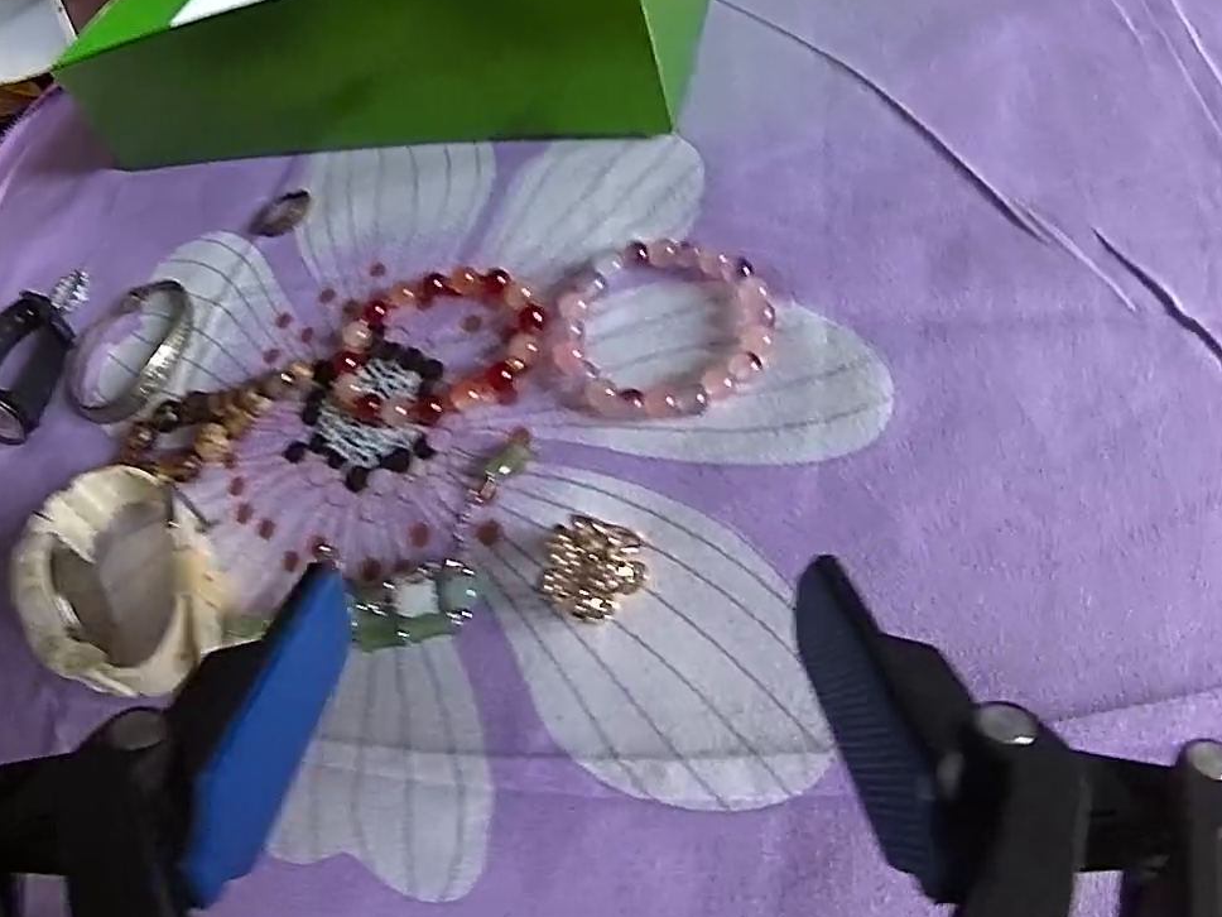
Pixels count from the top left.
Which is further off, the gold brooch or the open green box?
the open green box

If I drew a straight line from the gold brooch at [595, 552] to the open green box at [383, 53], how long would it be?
0.176 metres

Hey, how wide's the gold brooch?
0.025 metres

